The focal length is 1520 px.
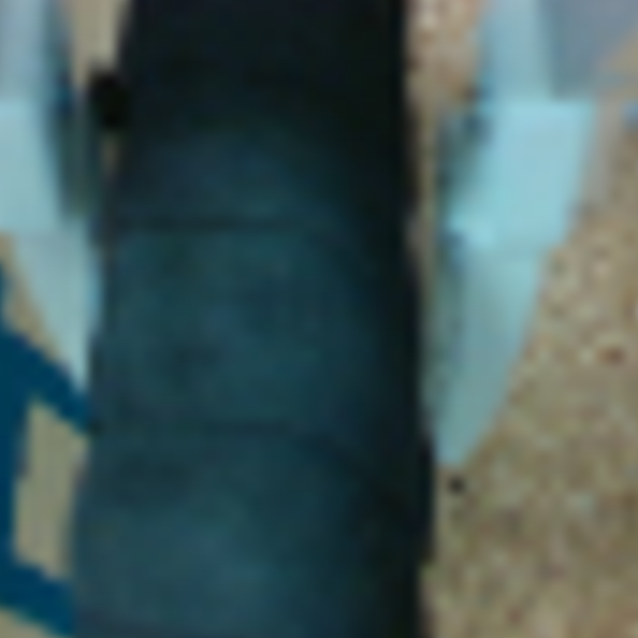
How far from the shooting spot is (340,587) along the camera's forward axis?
0.127m

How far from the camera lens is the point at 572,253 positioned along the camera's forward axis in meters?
0.287

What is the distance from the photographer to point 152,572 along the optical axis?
12.6 cm

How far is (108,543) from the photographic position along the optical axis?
0.130 m

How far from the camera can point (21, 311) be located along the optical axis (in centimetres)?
22.1

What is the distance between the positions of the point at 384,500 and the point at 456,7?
7.63 inches

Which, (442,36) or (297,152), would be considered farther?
(442,36)

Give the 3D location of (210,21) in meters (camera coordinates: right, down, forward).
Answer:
(-0.011, -0.029, 0.150)

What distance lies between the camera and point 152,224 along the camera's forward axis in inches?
5.59

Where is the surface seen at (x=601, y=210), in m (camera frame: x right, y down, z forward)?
(0.053, -0.021, 0.289)

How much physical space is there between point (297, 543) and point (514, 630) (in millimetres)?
144

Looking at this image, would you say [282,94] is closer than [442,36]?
Yes

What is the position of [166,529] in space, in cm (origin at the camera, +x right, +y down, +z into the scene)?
(-1.3, 1.8, 12.7)

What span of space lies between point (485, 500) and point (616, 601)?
0.030 meters

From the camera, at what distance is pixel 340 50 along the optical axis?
0.151 meters

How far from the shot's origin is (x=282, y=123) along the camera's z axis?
144 mm

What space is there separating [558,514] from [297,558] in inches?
5.88

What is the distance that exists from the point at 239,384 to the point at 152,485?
0.012m

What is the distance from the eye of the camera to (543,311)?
11.23 inches

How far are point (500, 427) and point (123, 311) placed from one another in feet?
0.487
